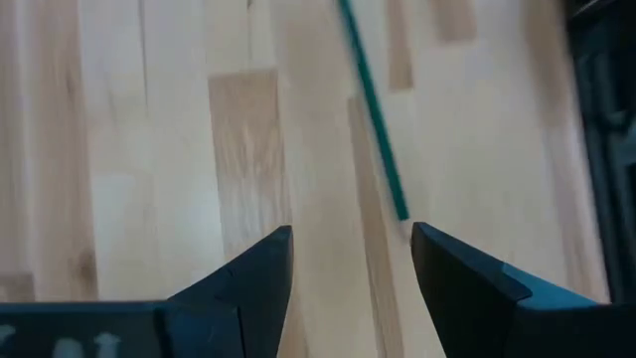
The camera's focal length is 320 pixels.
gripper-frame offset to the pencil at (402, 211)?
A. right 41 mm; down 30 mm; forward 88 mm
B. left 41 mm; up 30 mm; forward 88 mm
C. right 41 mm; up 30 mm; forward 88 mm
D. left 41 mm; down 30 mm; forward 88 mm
A
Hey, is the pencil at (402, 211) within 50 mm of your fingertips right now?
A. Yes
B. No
B
